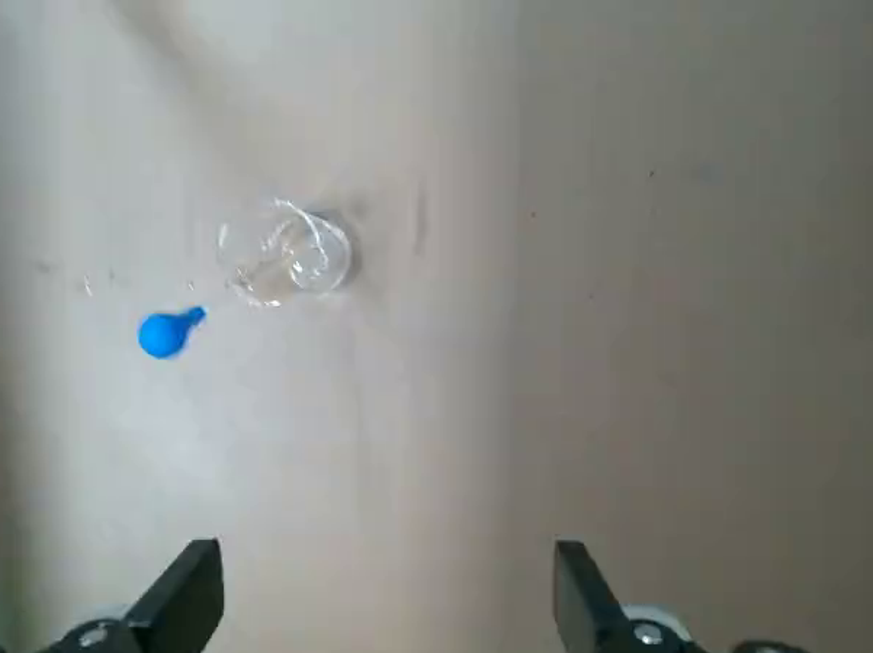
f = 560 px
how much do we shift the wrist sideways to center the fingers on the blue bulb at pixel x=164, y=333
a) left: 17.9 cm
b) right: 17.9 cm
a
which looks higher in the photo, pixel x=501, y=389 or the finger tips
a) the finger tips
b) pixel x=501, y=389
b
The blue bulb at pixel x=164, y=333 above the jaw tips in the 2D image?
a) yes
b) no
a
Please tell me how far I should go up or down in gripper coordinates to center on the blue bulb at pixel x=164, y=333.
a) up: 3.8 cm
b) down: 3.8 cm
a
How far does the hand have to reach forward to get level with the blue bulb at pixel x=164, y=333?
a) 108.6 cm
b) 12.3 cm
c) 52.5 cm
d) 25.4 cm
d
